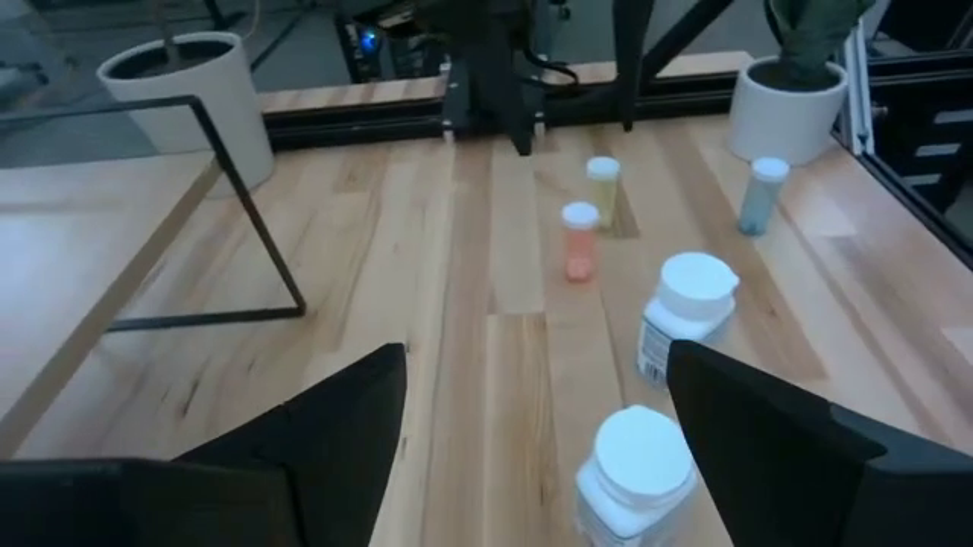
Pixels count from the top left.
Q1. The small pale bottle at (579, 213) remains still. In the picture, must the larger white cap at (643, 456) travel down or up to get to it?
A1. Up.

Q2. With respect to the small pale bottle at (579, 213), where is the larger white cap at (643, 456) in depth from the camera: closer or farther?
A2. Closer.

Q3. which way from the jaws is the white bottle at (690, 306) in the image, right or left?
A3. Right.

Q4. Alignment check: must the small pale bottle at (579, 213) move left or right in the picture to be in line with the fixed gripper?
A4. Left.

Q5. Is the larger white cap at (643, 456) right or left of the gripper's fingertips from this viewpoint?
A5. Right.

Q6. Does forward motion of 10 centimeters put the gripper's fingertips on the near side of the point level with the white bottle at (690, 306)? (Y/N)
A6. Y.

